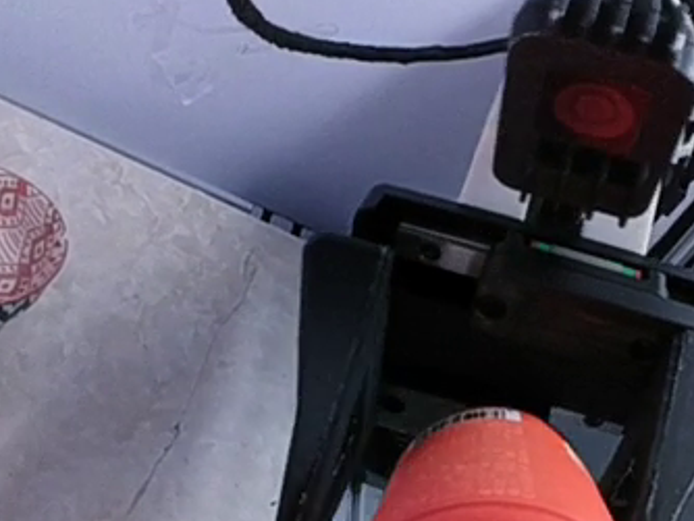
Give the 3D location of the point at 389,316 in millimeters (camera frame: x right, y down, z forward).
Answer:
(11, 15, 192)

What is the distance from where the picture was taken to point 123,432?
391 millimetres

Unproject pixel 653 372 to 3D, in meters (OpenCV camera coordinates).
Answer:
(0.075, 0.027, 0.167)

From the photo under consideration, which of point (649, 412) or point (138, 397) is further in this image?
point (138, 397)

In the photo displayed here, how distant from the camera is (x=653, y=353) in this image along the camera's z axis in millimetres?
167

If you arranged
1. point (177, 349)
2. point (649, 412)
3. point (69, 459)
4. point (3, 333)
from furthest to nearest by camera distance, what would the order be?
point (177, 349) > point (3, 333) > point (69, 459) > point (649, 412)

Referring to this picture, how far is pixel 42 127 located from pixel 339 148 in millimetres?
264

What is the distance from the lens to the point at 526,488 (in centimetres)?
10.4

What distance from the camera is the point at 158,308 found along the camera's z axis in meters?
0.48

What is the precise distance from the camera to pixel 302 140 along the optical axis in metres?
0.67

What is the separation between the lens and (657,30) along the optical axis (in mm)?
109

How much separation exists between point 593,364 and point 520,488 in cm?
7.9

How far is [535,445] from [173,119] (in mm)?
593

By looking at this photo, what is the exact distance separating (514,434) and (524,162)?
2.13 inches

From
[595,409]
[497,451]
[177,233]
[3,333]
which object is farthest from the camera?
[177,233]

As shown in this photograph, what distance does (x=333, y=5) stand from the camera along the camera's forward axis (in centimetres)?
59.6

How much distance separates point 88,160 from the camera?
56.3 centimetres

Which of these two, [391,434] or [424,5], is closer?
[391,434]

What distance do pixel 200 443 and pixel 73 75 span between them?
40.0 cm

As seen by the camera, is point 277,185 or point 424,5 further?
point 277,185

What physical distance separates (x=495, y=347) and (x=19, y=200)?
0.34 m

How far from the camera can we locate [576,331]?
171mm

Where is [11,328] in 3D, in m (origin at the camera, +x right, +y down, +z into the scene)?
(-0.200, 0.036, 0.405)
